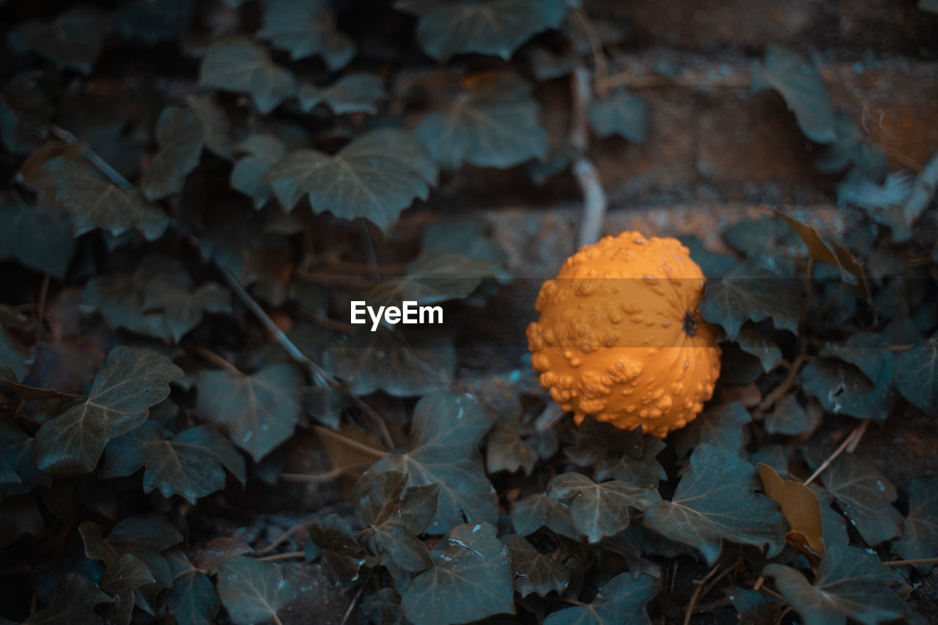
(1) how long is the thing, the ivy leaf located at (357, 176)
(in centimetres) Tell me briefly.
Solution: Roughly 8.6 cm at its longest.
(2) open gripper how much for the orange gourd located at (626, 335) in centimetres? Tell me briefly.
Solution: About 9.1 cm.
(3) In this picture, how far from the camera is the ivy leaf located at (357, 176) in centimetres? Tell me briefly.
Solution: Roughly 42.2 cm.
(4) Out of the twig located at (585, 163) and the orange gourd located at (626, 335), which is closer in? Answer in a sentence.
Solution: The orange gourd is nearer the lens.
(5) The twig located at (585, 163) to the thin branch located at (350, 442), how far in centimetres? Tell me briefly.
Solution: Best guess: 21.0 cm.
